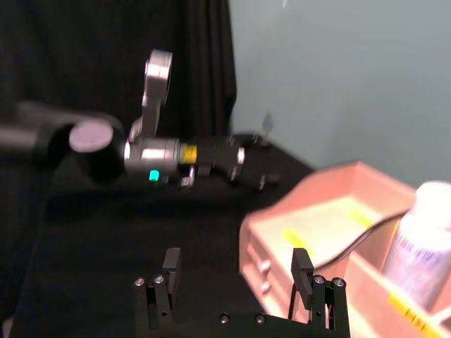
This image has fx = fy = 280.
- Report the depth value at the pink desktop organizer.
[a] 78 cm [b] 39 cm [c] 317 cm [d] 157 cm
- b
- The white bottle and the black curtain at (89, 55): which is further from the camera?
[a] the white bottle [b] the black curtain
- b
